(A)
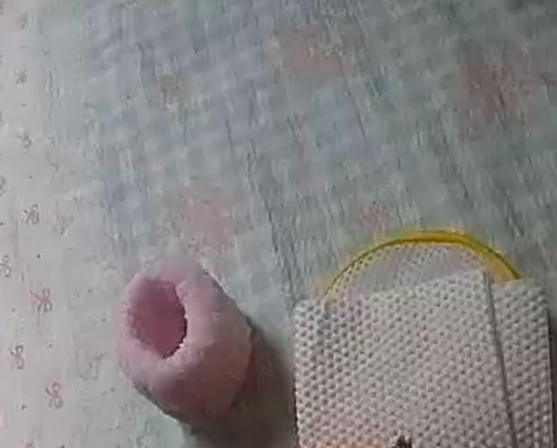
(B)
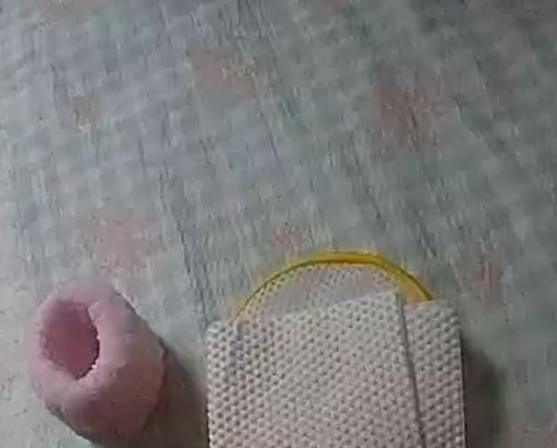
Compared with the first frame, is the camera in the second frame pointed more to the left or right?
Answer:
right
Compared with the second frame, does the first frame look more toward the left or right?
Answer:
left
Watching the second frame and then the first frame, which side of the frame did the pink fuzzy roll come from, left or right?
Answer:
left
